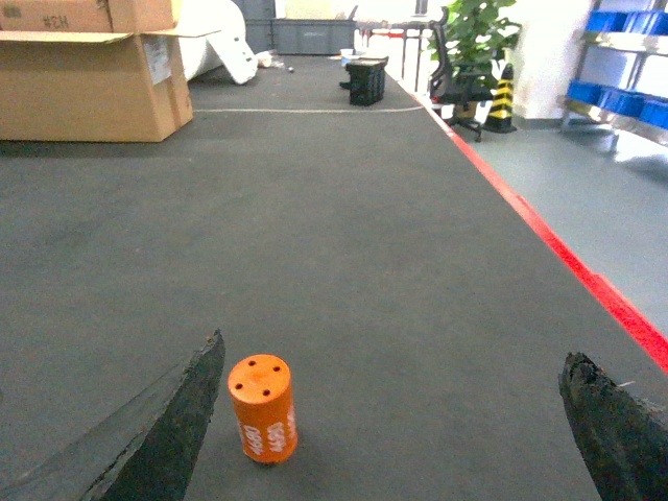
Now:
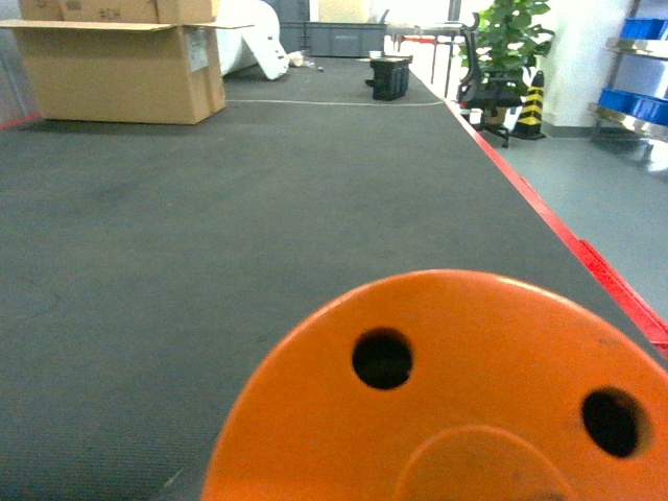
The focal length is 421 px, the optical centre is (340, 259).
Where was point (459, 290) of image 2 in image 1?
moved
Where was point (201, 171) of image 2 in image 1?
[171, 203]
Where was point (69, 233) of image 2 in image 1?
[15, 296]
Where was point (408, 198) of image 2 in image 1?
[404, 229]
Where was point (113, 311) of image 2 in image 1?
[71, 413]
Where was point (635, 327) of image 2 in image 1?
out of view
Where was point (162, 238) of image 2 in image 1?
[129, 298]
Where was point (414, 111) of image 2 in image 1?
[395, 118]
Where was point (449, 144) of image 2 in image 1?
[437, 157]
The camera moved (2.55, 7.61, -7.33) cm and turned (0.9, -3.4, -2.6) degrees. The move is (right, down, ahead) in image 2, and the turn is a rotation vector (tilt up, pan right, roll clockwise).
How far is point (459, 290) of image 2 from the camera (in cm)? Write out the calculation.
Match in image 1: it moved, so can't triangulate
Estimated depth ≈ 8.2 cm
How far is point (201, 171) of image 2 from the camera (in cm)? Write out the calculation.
Match in image 1: (171, 203)
Lens distortion: small
Corrected for the turn = (171, 203) rotated by (-0.9, 3.4, 2.6) degrees = (202, 204)
Shift in y = 204 - 171 = 33 px
Pixels from centre = 204 - 259 = -55 px
Depth = (focal length · move down - pixels from centre · move ahead) / shift = (421 · 7.61 - (-55) · (-7.33)) / 33 = (3203.81 - 403.15) / 33 = 2800.66 / 33 = 84.9 cm
